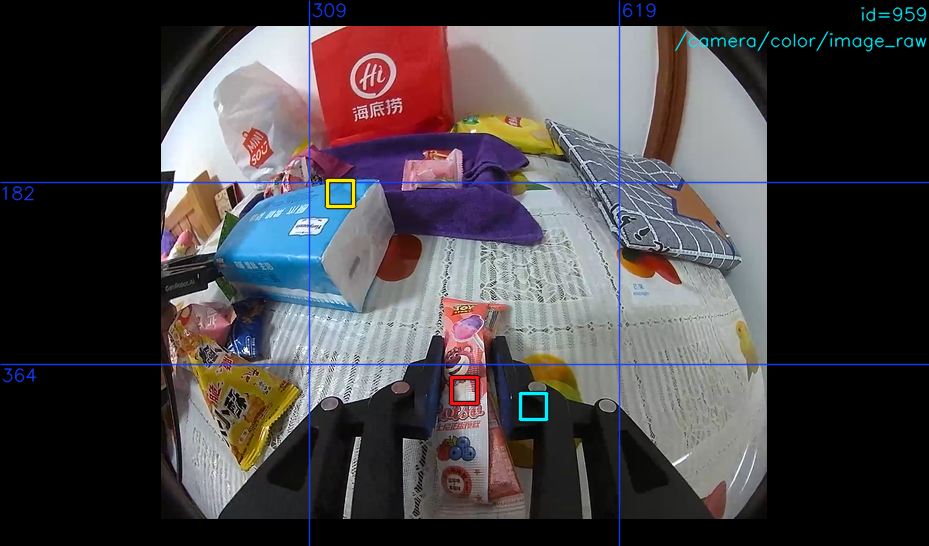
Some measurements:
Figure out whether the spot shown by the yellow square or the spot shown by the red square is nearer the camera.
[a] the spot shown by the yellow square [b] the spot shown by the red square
[b] the spot shown by the red square
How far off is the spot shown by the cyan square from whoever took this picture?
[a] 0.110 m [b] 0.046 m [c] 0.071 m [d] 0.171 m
[c] 0.071 m
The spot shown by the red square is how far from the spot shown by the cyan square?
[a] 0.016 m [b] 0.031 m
[b] 0.031 m
